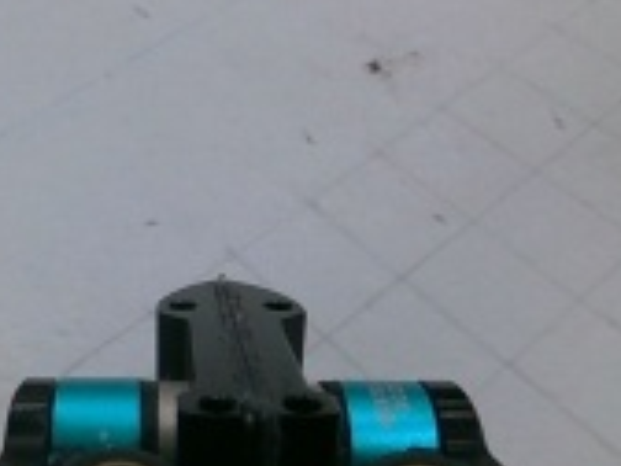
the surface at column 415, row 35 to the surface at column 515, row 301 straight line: 7.4 centimeters.
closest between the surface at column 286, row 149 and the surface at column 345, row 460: The surface at column 345, row 460.
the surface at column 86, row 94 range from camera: 17.7 centimeters.
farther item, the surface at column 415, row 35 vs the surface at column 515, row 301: The surface at column 415, row 35.
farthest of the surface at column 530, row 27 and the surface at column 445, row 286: The surface at column 530, row 27.
